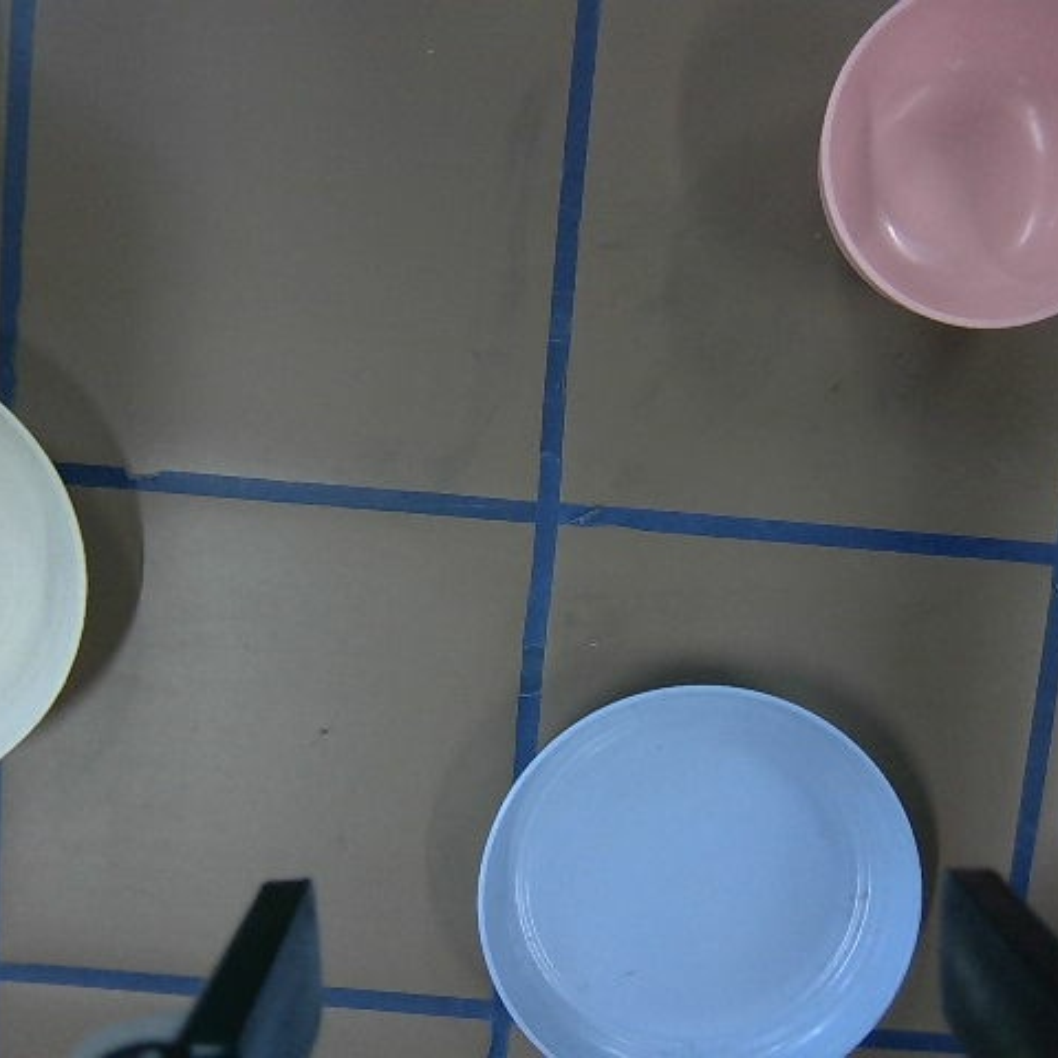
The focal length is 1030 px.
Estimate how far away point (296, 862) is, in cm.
48.4
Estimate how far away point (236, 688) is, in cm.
47.5
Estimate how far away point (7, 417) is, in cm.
43.1
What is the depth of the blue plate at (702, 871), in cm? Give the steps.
True size ≈ 19.8 cm
Opposite edges: (481, 871), (920, 871)
Size in pixels = 920 - 481 = 439 px
Depth = focal length · true size / size in pixels = 1030 · 19.8 / 439 = 46.5 cm
